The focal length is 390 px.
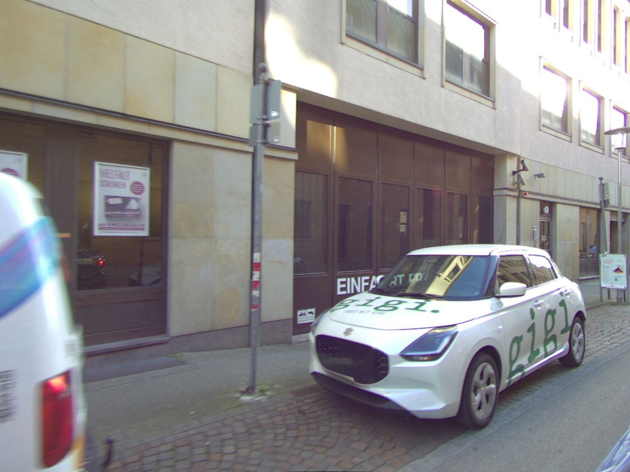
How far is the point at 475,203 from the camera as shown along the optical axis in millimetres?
10588

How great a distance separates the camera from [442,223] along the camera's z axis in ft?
31.6

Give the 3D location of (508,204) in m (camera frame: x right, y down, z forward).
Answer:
(5.48, -0.86, 10.89)

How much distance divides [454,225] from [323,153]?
14.5 feet

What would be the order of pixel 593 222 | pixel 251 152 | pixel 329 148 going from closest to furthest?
pixel 251 152, pixel 329 148, pixel 593 222

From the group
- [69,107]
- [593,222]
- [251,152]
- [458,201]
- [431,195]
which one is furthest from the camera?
[593,222]

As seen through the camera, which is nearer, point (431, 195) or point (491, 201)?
point (431, 195)

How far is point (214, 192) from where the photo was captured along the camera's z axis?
18.6 feet

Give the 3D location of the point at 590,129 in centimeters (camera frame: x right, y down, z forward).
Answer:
(1048, -388, 1444)

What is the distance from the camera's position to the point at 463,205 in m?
10.3

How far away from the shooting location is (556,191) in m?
12.5

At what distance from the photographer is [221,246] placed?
5756 millimetres

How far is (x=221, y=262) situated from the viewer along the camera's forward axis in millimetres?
5757

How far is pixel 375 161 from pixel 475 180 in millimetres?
3876

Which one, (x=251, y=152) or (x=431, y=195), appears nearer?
(x=251, y=152)

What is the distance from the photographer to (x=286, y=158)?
6.47m

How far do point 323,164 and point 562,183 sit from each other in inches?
382

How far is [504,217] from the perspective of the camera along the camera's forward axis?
11.0m

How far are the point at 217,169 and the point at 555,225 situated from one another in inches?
465

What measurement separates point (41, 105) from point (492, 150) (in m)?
10.4

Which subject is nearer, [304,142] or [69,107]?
[69,107]

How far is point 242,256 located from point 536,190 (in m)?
9.87

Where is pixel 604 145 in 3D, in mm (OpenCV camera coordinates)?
(11386, -3422, 14922)
